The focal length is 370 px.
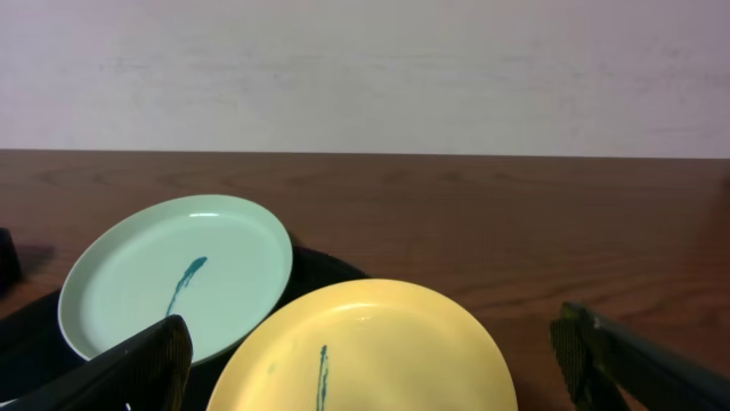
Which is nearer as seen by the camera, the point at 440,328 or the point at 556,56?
the point at 440,328

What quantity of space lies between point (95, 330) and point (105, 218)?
218 mm

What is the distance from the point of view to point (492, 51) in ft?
1.75

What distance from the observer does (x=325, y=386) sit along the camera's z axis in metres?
0.24

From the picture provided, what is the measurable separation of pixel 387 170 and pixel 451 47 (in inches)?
7.84

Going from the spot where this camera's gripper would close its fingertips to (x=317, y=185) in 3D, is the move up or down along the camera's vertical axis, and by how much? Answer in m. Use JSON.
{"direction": "up", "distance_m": 0.061}

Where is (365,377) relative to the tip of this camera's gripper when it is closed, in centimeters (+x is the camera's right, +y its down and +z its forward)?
(0.3, 8.1, 15.3)

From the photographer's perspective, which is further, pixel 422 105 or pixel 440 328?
pixel 422 105

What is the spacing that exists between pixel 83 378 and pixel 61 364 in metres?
0.28

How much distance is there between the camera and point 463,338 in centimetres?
25.7

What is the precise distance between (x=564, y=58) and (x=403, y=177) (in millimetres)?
291

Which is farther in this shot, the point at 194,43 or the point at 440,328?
the point at 194,43

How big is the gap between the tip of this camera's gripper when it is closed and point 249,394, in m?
0.18

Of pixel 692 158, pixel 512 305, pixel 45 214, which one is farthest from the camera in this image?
pixel 692 158

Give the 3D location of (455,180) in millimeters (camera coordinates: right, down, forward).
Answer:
(134, -33, 528)

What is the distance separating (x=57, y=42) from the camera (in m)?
0.55

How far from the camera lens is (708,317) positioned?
30.9 cm

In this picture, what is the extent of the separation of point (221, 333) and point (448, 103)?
0.45 m

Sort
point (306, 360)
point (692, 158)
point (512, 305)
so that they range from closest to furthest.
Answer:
point (306, 360), point (512, 305), point (692, 158)

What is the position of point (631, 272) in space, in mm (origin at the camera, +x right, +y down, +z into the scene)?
(263, 67, 358)

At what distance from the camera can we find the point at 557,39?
522mm

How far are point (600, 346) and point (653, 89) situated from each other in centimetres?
65.3

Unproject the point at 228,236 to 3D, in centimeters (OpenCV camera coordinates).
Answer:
(-12.9, 3.2, 36.0)

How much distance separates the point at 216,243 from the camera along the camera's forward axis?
13.89 inches

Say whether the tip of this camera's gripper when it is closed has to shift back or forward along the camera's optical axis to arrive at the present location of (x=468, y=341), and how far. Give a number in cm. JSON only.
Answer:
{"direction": "forward", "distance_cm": 15.9}

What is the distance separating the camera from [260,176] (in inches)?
21.44

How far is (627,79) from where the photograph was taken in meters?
0.55
